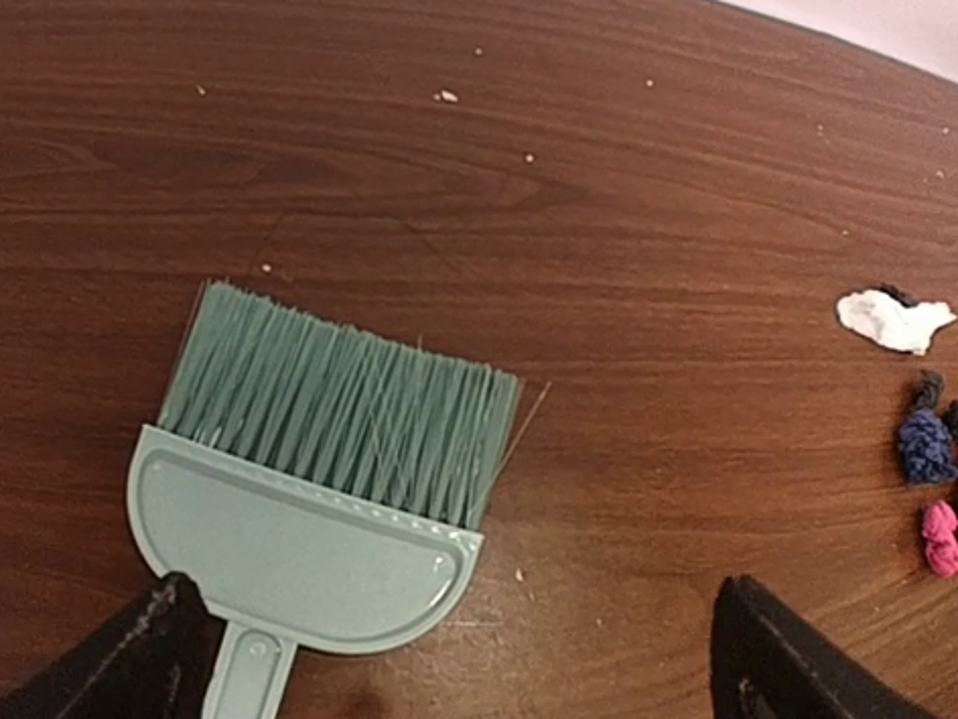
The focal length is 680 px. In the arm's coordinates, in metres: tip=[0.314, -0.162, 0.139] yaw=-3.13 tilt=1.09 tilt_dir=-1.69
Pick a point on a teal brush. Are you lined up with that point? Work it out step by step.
Teal brush: pixel (323, 470)
Spot straight below the gripper: (364, 666)
Offset right in the image ≈ -0.018 m
Offset up in the image ≈ 0.064 m
Image right, in the arm's axes = (cos(yaw), sin(yaw)) = (cos(-3.13), sin(-3.13)) = (-1.000, -0.012)
Image up, in the arm's axes = (-sin(yaw), cos(yaw)) = (0.012, -1.000)
Move = offset right × image right + offset up × image up = -0.018 × (-1.000, -0.012) + 0.064 × (0.012, -1.000) = (0.019, -0.064) m
Goal = tip + move = (0.314, -0.162) + (0.019, -0.064) = (0.333, -0.226) m
Length of the move = √(0.019² + (-0.064)²) = 0.067 m
Lined up (within 0.02 m)? 0.067 ≥ 0.02, so no
